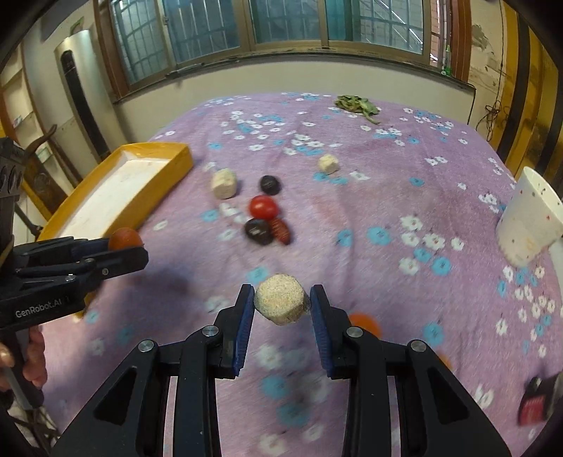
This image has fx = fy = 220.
The distance between the lens and the red cherry tomato seen at (263, 207) is 21.5 cm.
The distance between the lens and the purple floral cloth seen at (396, 233) is 20.5 cm.
Between the purple floral cloth seen at (396, 233) and the red cherry tomato seen at (263, 207), the distance is 14.2 cm.
The estimated width of the red cherry tomato seen at (263, 207) is 2.9 cm.
